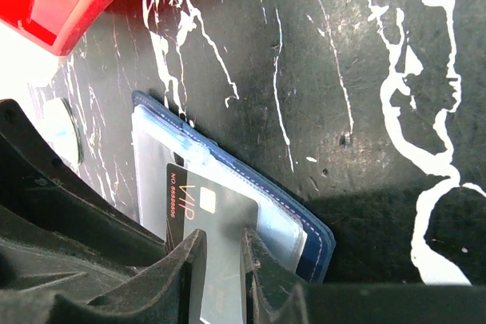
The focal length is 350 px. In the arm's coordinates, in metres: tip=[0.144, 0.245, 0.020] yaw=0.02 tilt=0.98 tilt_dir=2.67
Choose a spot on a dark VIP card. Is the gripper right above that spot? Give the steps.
Dark VIP card: at (207, 207)
Spot straight below the gripper: (238, 229)
Offset right in the picture ≈ -0.022 m
Offset up in the picture ≈ 0.002 m
Picture right, in the arm's axes = (cos(yaw), sin(yaw)) = (cos(0.02), sin(0.02)) = (1.000, 0.020)
Picture up, in the arm's axes = (-sin(yaw), cos(yaw)) = (-0.020, 1.000)
Move = offset right × picture right + offset up × picture up = -0.022 × (1.000, 0.020) + 0.002 × (-0.020, 1.000) = (-0.022, 0.002) m
Target = tip + move = (0.144, 0.245) + (-0.022, 0.002) = (0.122, 0.247) m
Distance to move = √((-0.022)² + 0.002²) = 0.022 m
Lined up (within 0.02 m)? 0.022 ≥ 0.02, so no
